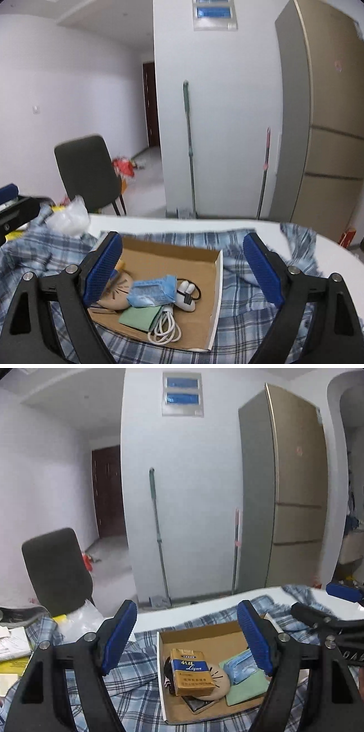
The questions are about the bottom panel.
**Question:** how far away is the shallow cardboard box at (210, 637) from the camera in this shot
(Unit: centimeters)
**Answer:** I'd estimate 32.8 cm.

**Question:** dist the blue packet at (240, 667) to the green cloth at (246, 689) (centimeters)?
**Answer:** Best guess: 4.0 cm.

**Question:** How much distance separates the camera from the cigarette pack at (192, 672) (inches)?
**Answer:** 7.9 in from the camera.

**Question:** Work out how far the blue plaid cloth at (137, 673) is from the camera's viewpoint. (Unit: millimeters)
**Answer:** Around 238 mm.

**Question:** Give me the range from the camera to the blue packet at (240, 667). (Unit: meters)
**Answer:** Approximately 0.209 m.

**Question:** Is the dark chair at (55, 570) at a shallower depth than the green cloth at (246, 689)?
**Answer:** No.

